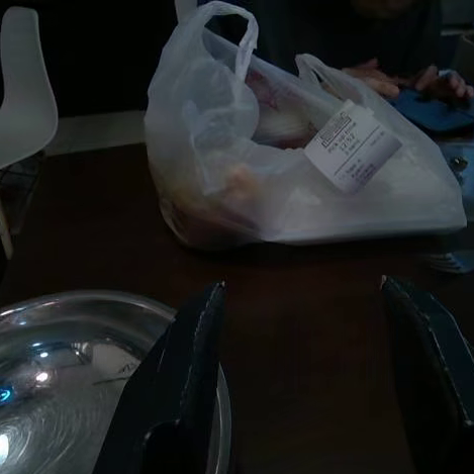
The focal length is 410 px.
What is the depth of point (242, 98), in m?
0.361
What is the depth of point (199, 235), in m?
0.347
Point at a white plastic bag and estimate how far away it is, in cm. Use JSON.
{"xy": [231, 191], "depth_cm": 31.3}
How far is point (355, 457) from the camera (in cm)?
22.2
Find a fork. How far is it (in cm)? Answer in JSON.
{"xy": [461, 262], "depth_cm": 34.0}
